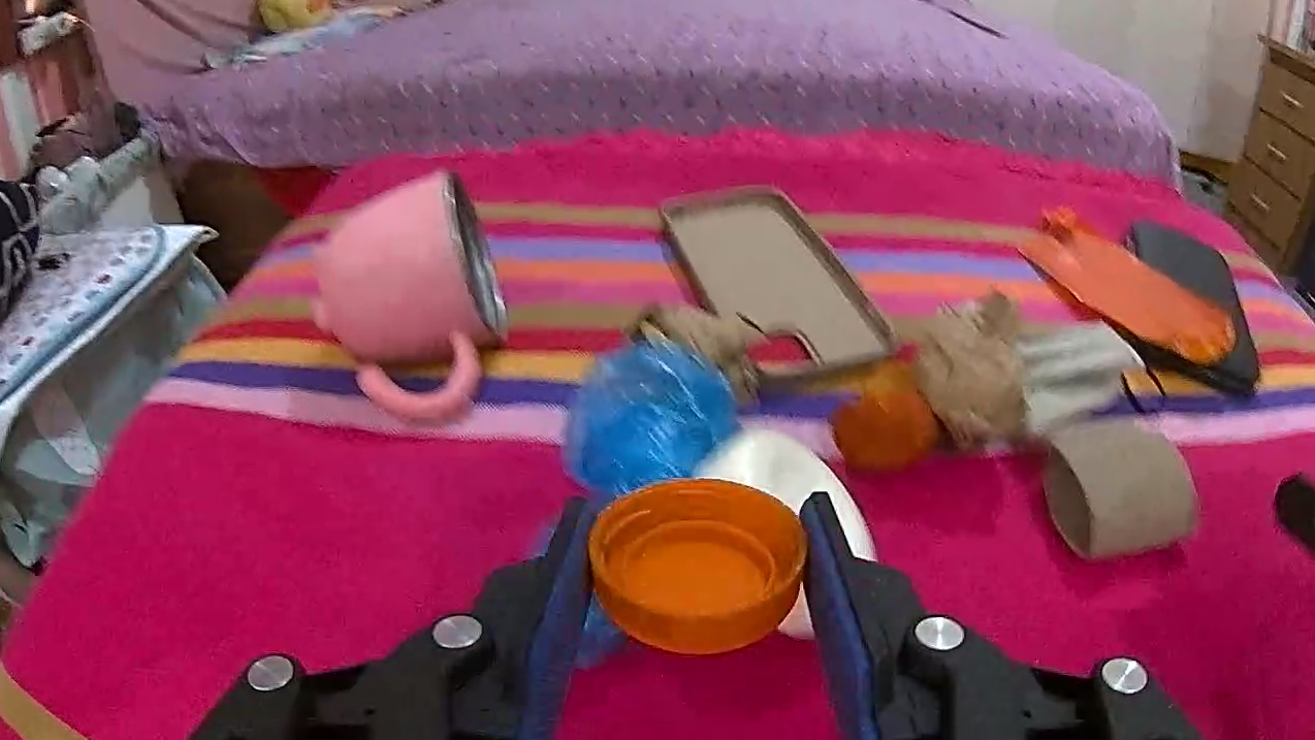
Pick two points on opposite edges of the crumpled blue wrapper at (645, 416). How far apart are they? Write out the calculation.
True size ≈ 5.4 cm
Edge pixels: (565, 457), (724, 378)
Apparent size = √((724 − 565)² + (457 − 378)²) = 178 px
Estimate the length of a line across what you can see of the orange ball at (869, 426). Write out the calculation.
True size ≈ 3.5 cm
Edge pixels: (836, 443), (926, 399)
Apparent size = √((926 − 836)² + (443 − 399)²) = 100 px
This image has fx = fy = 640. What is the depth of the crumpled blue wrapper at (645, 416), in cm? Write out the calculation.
Depth = focal length × true size ÷ apparent size = 640 × 5.4 ÷ 178 = 19.4 cm
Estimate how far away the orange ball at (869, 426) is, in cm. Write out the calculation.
Depth = focal length × true size ÷ apparent size = 640 × 3.5 ÷ 100 = 22.4 cm
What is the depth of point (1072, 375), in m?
0.229
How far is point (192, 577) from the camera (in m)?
0.167
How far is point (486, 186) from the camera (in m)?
0.376
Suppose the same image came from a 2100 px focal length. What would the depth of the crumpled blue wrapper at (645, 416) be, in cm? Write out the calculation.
Depth = focal length × true size ÷ apparent size = 2100 × 5.4 ÷ 178 = 63.7 cm
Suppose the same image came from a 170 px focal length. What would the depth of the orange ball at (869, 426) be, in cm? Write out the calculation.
Depth = focal length × true size ÷ apparent size = 170 × 3.5 ÷ 100 = 6.0 cm
